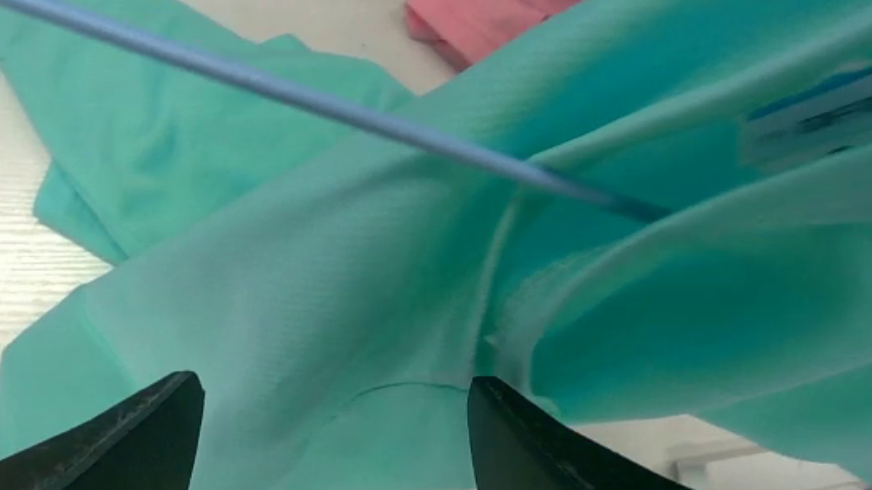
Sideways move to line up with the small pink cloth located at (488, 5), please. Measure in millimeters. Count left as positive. -83
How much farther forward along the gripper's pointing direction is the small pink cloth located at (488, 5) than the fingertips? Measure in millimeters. 306
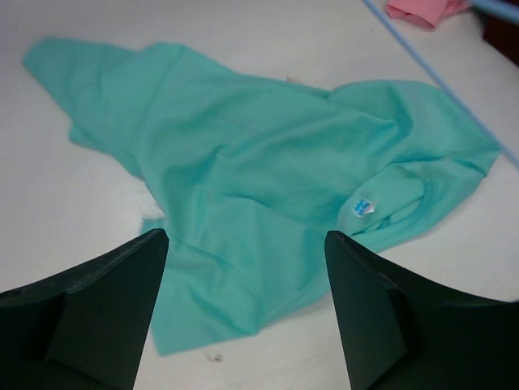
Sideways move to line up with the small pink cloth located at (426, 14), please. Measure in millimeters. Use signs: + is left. -233
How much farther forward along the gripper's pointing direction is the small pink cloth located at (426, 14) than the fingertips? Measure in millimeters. 382
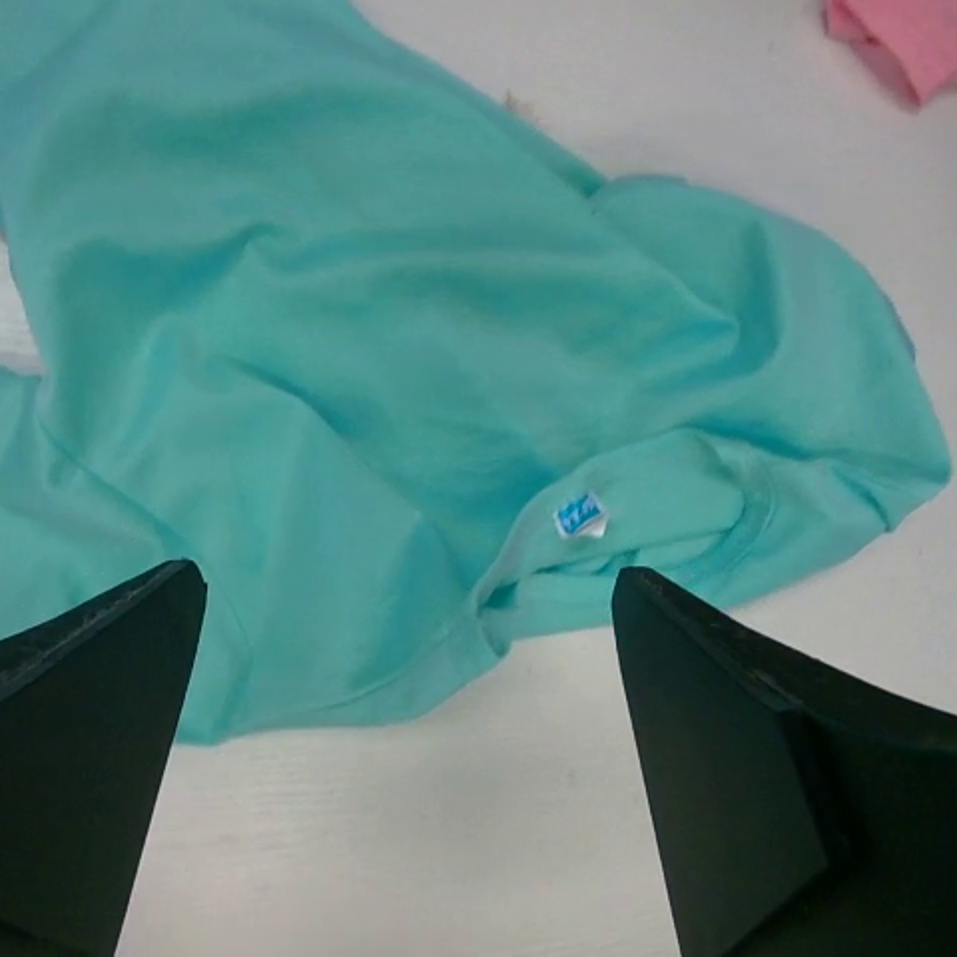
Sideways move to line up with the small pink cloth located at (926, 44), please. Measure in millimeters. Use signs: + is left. -247
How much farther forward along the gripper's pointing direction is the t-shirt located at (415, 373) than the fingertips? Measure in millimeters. 176
